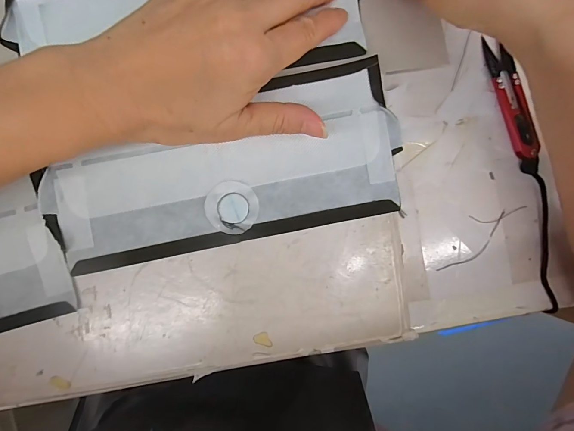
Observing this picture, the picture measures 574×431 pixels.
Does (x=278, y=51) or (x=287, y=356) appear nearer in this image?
(x=278, y=51)

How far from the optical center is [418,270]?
259 millimetres

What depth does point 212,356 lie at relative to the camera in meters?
0.225

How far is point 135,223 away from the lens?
0.728 ft

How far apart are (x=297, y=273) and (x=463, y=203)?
151mm

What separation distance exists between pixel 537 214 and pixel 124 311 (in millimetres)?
327

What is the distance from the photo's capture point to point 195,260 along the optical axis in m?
0.226

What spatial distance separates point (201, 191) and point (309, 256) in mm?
89

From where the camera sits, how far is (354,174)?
22.8 centimetres

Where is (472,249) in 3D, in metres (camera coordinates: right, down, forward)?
(0.151, 0.028, 0.260)

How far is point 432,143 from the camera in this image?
0.257 m

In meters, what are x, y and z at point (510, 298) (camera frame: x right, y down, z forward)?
(0.184, 0.068, 0.262)

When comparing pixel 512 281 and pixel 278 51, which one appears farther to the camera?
pixel 512 281

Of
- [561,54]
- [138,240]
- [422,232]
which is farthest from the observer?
[422,232]

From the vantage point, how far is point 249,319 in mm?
226

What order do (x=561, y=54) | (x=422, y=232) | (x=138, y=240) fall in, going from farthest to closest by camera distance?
(x=422, y=232)
(x=138, y=240)
(x=561, y=54)

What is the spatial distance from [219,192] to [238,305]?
0.081 meters

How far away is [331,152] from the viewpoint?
0.228 metres

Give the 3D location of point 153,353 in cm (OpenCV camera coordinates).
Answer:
(-9.4, 9.7, 22.4)

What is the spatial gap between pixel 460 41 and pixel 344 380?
30.6 cm

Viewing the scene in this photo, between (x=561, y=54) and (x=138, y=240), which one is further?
(x=138, y=240)

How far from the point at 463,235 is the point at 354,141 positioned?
123 millimetres

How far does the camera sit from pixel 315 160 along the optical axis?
0.227 metres
